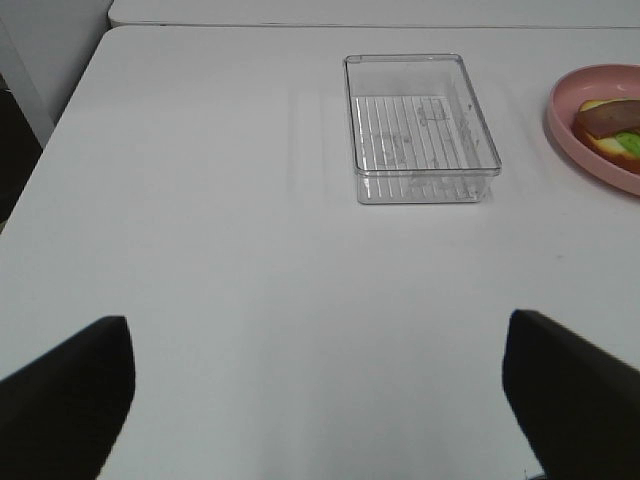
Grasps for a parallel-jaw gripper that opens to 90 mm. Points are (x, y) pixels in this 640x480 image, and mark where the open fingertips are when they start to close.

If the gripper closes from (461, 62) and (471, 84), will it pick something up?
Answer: No

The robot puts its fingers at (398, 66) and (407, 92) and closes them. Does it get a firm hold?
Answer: Yes

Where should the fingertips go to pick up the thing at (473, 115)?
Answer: [[329, 145], [371, 135]]

